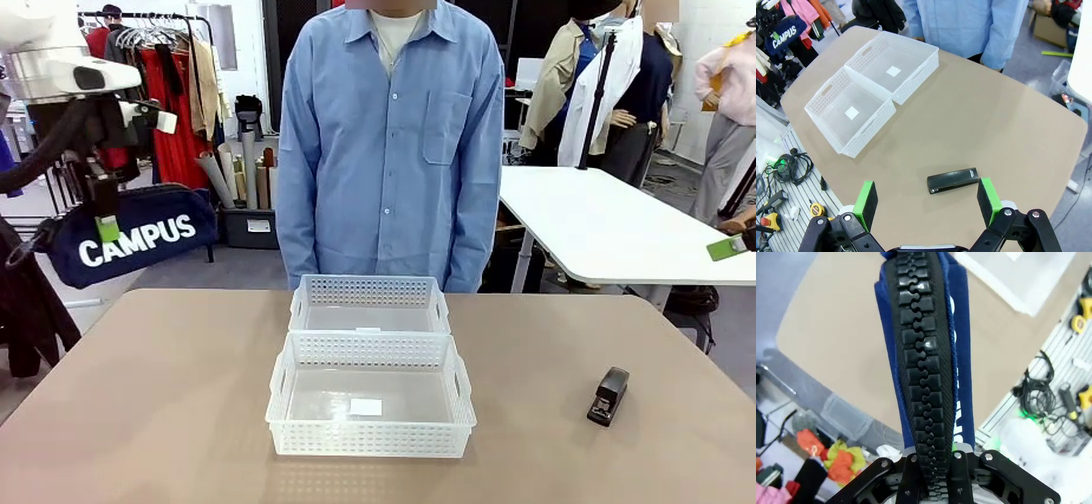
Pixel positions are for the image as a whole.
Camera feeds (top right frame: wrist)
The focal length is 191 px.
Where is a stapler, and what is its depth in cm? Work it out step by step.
Position in the image: (953, 180)
Opposite edges: (927, 186), (977, 173)
Apparent size = sqrt((977 - 927)**2 + (186 - 173)**2) = 52 px
Physical size ~ 11.4 cm
Depth = focal length * physical size / apparent size = 191 * 11.4 / 52 = 41.9 cm
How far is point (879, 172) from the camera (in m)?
0.49
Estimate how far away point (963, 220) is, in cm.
39.4
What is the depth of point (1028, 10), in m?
2.10
